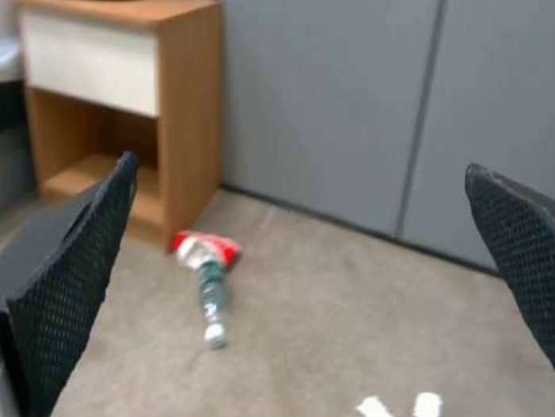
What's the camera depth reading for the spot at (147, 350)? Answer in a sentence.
I'd estimate 76.1 cm.
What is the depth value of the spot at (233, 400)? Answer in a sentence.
I'd estimate 69.8 cm.
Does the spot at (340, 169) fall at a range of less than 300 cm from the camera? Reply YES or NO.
YES
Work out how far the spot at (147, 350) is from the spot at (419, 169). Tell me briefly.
Straight line: 73.1 cm.
